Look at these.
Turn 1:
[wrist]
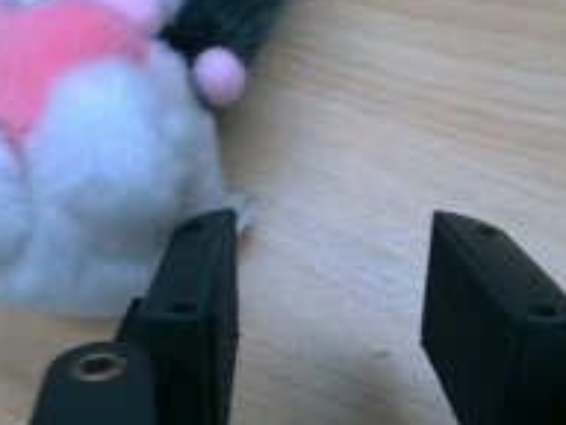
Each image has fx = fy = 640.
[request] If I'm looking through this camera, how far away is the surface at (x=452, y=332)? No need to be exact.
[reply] That's 9 centimetres.
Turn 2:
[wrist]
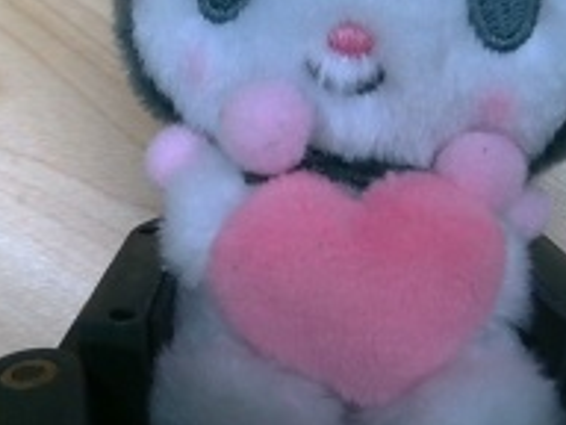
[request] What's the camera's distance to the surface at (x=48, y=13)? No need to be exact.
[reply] Around 13 centimetres.
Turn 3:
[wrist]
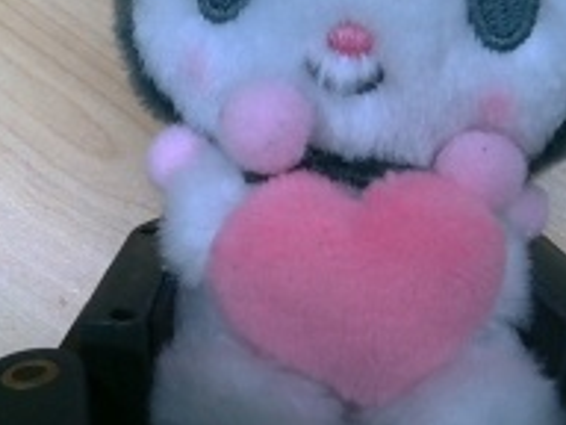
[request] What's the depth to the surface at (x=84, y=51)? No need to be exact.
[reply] 17 centimetres from the camera.
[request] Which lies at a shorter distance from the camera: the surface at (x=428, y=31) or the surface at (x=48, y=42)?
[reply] The surface at (x=428, y=31) is in front.
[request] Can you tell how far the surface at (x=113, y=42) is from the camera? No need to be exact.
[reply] About 17 centimetres.
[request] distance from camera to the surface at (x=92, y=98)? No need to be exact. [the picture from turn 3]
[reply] Around 17 centimetres.
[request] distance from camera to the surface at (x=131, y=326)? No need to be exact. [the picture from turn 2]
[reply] Estimated at 7 centimetres.
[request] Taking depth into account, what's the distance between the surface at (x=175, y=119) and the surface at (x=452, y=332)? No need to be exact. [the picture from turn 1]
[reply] Estimated: 5 centimetres.
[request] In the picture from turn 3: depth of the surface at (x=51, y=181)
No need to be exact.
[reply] Approximately 17 centimetres.
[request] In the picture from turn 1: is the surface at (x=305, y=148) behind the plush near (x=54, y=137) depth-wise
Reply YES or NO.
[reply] YES
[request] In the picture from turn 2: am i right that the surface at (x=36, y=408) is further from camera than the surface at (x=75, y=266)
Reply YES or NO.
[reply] NO
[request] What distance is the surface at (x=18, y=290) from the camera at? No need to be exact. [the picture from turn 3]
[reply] 17 centimetres, roughly.
